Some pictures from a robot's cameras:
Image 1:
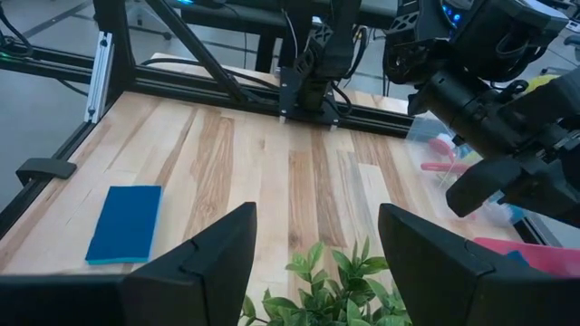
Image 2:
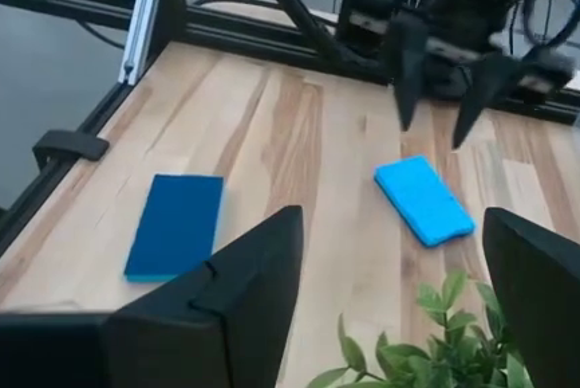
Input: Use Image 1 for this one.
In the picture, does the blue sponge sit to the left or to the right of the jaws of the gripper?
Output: Left.
